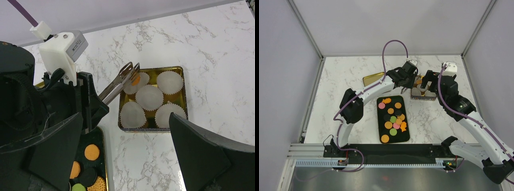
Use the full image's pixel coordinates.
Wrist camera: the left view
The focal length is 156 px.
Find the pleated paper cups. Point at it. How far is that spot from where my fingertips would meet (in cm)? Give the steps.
Where the fingertips would meet: at (124, 117), depth: about 14.9 cm
Pleated paper cups: at (149, 96), depth: about 42.3 cm
Ahead = object depth - fingertip depth = 42.3 - 14.9 = 27.4 cm
Right of the fingertips: about 6.4 cm
Down from the fingertips: about -1.8 cm
Straight-line distance = sqrt(ahead^2 + right^2 + down^2) = sqrt(27.4^2 + 6.4^2 + (-1.8)^2) = 28.2 cm
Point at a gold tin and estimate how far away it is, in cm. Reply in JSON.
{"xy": [181, 71], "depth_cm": 42.1}
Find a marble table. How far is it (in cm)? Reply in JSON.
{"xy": [207, 47], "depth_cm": 47.9}
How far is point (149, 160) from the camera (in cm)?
39.3
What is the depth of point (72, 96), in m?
0.222
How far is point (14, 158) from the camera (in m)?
0.061
